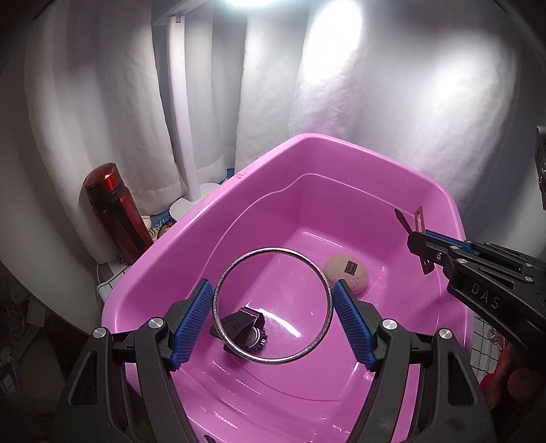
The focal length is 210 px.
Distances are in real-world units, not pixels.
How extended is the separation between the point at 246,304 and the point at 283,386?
0.13 metres

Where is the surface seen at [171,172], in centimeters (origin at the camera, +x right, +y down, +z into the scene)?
(-19.7, -10.8, 36.4)

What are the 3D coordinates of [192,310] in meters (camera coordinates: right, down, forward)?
(-0.036, 0.036, 0.083)

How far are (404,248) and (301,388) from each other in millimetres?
266

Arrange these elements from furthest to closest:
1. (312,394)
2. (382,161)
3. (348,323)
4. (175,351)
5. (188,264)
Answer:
1. (382,161)
2. (312,394)
3. (188,264)
4. (348,323)
5. (175,351)

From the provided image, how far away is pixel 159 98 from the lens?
0.831 ft

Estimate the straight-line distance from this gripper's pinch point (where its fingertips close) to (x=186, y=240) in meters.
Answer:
0.08

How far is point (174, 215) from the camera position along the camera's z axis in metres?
0.40

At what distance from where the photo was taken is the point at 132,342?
0.06 m

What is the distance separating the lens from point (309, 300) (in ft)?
0.99

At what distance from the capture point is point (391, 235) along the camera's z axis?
30.8 centimetres

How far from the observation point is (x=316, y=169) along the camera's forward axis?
1.032ft

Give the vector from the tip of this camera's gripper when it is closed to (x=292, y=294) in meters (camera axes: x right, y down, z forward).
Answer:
(0.031, 0.068, 0.178)

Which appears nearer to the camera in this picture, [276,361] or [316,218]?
[276,361]

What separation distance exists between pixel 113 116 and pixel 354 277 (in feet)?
1.56

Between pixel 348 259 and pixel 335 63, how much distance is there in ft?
0.95

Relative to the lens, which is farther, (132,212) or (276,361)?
(132,212)

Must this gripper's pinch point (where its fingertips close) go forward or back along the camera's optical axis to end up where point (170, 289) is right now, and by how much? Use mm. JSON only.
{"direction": "forward", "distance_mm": 19}

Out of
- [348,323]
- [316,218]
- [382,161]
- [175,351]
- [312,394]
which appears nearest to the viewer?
[175,351]

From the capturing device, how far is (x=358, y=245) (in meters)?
0.36

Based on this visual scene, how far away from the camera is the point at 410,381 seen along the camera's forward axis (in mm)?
113

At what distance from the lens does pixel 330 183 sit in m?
0.32

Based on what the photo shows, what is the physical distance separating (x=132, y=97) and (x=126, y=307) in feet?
1.02

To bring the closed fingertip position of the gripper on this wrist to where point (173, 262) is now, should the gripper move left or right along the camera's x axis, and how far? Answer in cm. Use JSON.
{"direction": "left", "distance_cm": 7.6}

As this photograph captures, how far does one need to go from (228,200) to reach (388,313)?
0.27 meters

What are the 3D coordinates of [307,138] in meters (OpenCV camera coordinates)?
(0.051, -0.130, 0.279)
